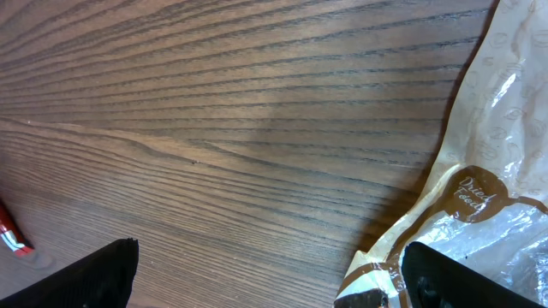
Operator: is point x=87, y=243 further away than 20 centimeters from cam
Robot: yes
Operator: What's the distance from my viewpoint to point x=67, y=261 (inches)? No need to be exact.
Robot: ~12 inches
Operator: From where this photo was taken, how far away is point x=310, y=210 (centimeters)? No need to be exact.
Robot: ~16 centimeters
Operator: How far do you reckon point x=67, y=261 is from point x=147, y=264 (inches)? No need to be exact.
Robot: ~5 inches
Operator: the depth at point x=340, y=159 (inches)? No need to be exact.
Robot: ~6 inches
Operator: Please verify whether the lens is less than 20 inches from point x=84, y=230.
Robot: yes
